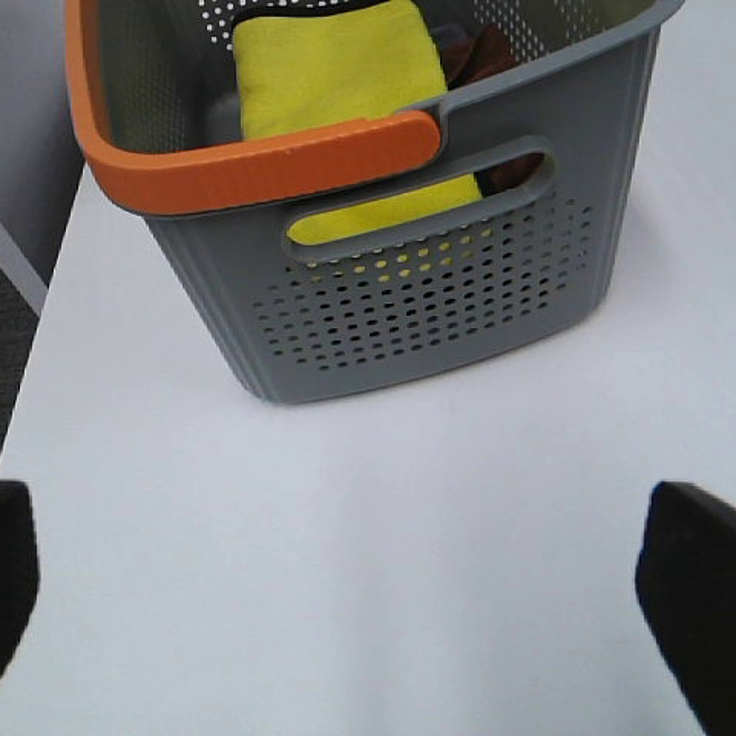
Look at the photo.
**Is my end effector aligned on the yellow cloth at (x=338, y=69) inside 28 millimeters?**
No.

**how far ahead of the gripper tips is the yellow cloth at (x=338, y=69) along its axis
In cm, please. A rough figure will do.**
Roughly 43 centimeters.

